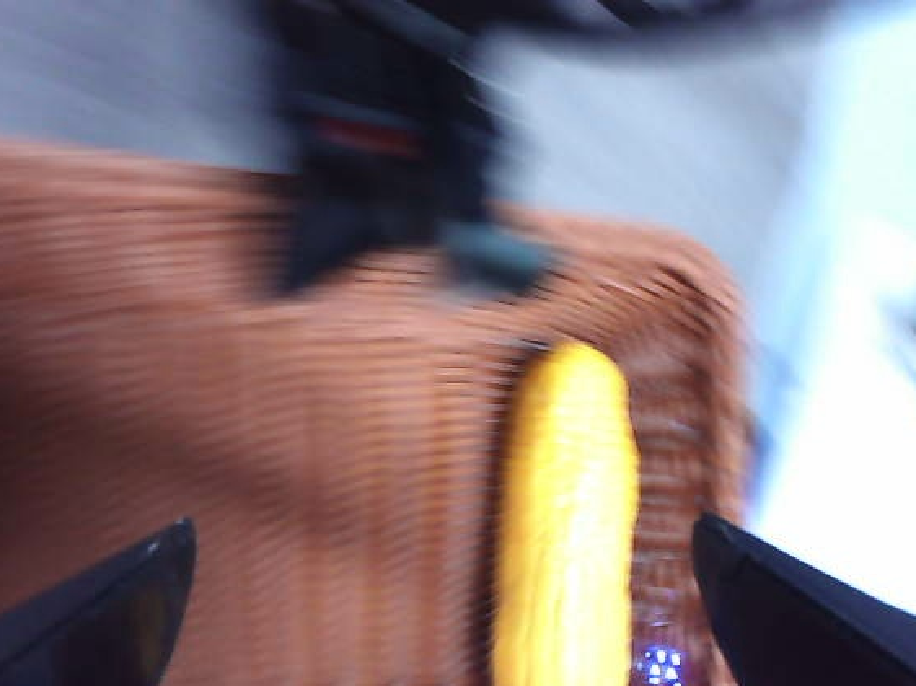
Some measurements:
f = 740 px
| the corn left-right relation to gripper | Right. |
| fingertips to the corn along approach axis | 4.6 inches. |
